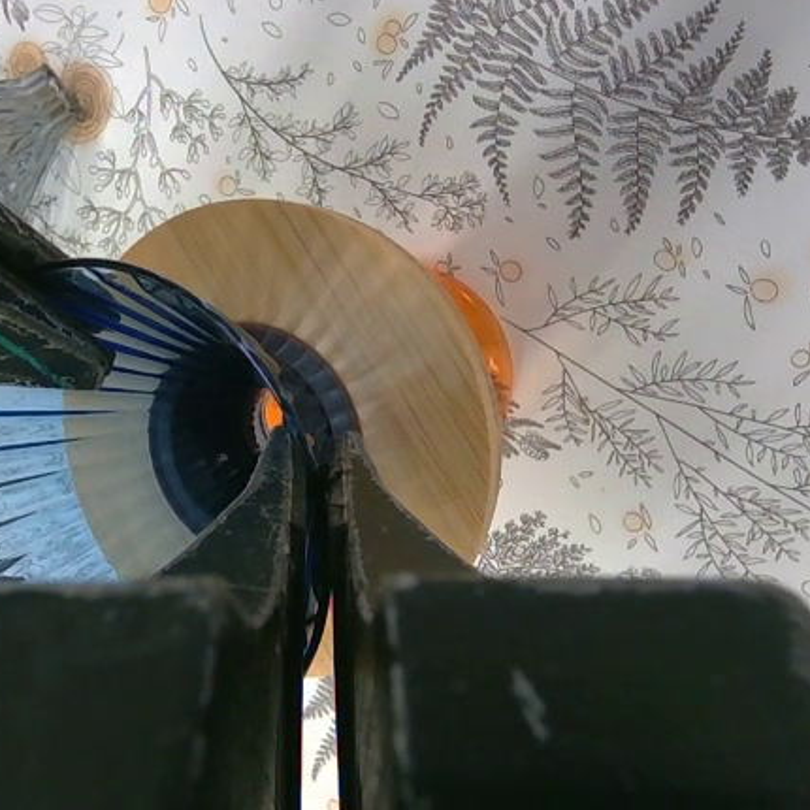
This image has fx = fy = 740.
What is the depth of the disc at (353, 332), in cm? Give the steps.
Physical span ≈ 9.1 cm
Endpoints: (209, 205), (501, 464)
Span in pixels = √((501 - 209)² + (464 - 205)²) = 390 px
Distance = focal length × physical span / span in pixels = 740 × 9.1 / 390 = 17.3 cm
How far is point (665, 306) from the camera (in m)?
0.269
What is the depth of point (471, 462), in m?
0.160
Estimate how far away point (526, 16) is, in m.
0.278
